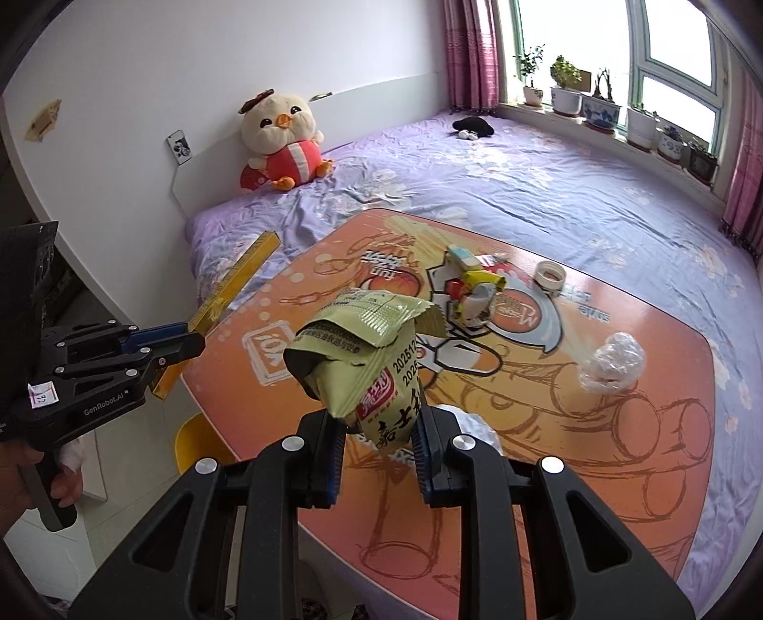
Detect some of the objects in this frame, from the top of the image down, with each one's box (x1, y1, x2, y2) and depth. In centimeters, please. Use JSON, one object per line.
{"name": "plush chicken toy", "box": [239, 89, 333, 191], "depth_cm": 95.8}
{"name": "black plush toy", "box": [453, 116, 495, 138], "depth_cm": 127.6}
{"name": "tape roll", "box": [534, 260, 566, 292], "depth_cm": 30.6}
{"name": "yellow snack wrapper", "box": [461, 270, 506, 292], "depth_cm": 27.8}
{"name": "yellow snack wrapper", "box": [283, 289, 446, 453], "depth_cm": 7.9}
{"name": "white crumpled plastic", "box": [578, 332, 646, 393], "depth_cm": 17.9}
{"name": "white crumpled plastic", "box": [435, 404, 503, 455], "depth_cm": 18.1}

